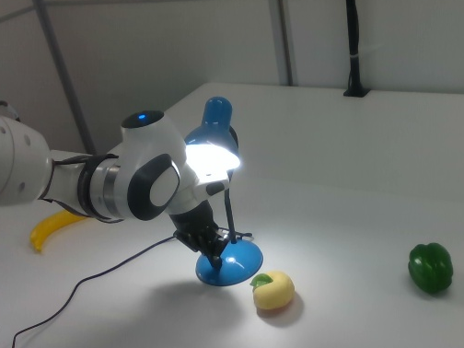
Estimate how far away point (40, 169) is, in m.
0.659
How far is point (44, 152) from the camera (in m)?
0.668
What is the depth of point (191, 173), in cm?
94.7
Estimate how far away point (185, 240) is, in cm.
108.3
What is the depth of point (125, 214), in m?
0.848
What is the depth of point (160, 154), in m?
0.876
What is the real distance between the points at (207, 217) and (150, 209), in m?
0.171
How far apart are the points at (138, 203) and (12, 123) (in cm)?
23.2
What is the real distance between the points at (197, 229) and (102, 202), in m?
0.200
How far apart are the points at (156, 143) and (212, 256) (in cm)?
29.3
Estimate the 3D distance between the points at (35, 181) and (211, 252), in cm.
45.7
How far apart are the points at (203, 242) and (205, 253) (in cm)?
4.4
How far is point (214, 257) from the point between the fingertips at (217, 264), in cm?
3.4
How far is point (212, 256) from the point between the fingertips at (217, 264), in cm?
4.5
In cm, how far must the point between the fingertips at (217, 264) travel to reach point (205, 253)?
4.8
